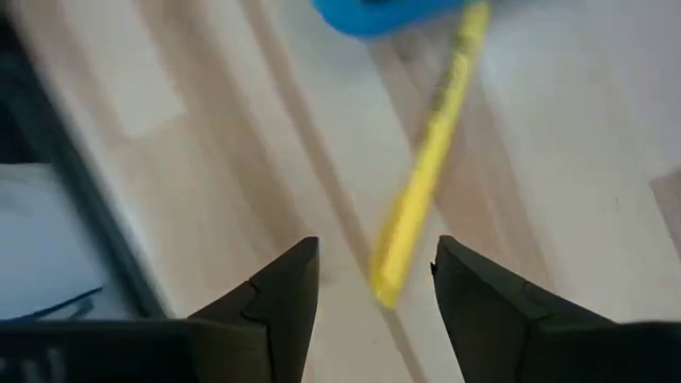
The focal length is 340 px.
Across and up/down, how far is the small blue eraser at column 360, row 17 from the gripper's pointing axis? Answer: Aligning the claw with the small blue eraser at column 360, row 17 in the tool frame takes 0.4 centimeters to the left and 7.2 centimeters up.
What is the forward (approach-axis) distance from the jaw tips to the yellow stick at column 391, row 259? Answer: 3.8 centimeters or so.
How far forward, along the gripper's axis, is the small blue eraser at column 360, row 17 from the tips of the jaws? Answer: 4.7 centimeters more.
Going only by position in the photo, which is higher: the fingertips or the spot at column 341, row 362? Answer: In the photo, the fingertips appear higher than the spot at column 341, row 362.
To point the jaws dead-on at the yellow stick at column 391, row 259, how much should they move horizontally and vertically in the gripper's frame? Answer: 1.2 centimeters to the right and 2.6 centimeters down to line up with the yellow stick at column 391, row 259.
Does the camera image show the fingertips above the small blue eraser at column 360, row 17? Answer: No.
